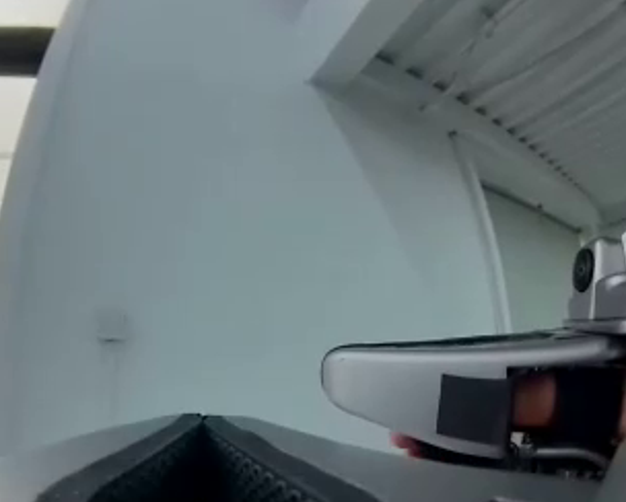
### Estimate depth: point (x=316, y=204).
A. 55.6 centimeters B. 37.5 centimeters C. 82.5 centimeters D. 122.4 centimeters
D

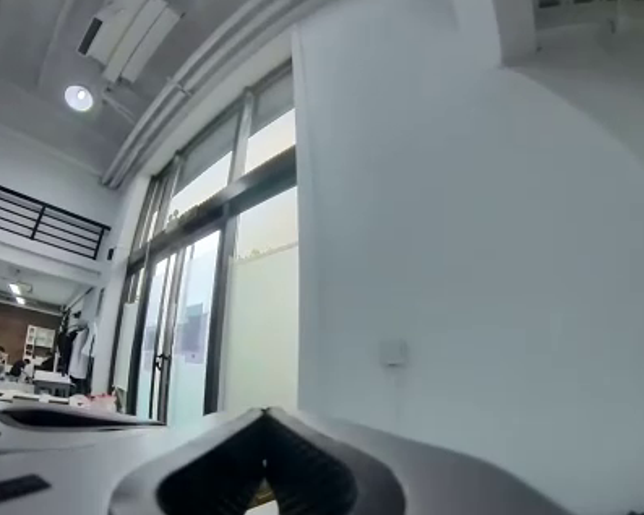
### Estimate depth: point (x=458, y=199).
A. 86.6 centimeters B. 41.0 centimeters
A

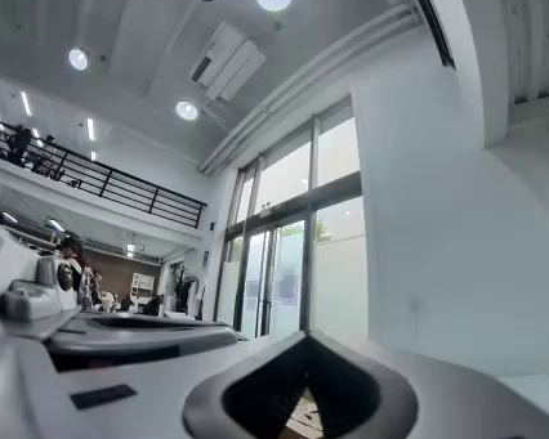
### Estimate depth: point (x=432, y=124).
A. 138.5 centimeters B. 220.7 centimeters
A

